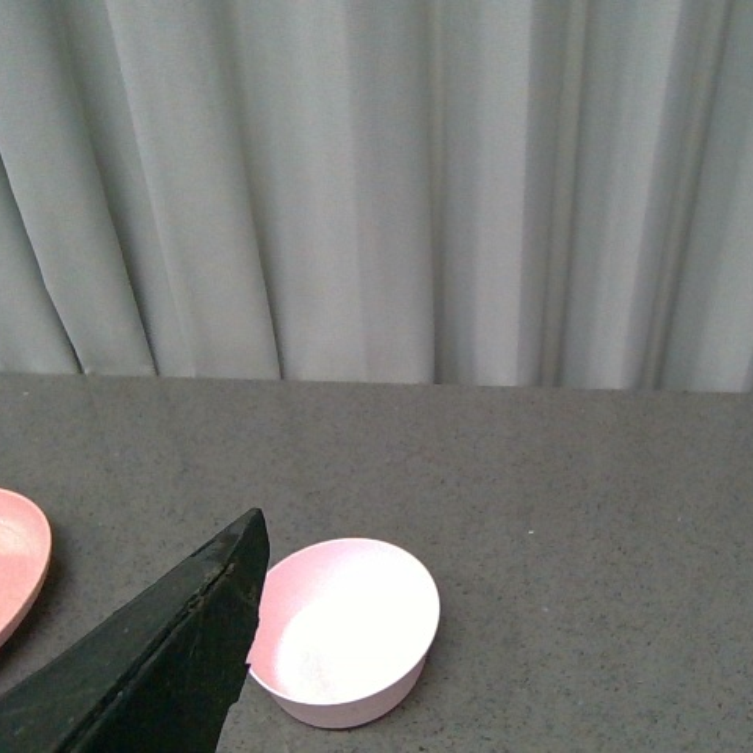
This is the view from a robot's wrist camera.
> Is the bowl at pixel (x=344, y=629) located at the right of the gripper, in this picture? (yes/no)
No
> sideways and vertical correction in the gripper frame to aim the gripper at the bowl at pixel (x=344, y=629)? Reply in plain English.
To center the bowl at pixel (x=344, y=629) on the tool axis, the gripper moves 0.088 metres left and 0.287 metres down.
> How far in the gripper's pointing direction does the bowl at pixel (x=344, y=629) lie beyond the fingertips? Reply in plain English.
The axial distance from the jaws to the bowl at pixel (x=344, y=629) is 0.207 metres.
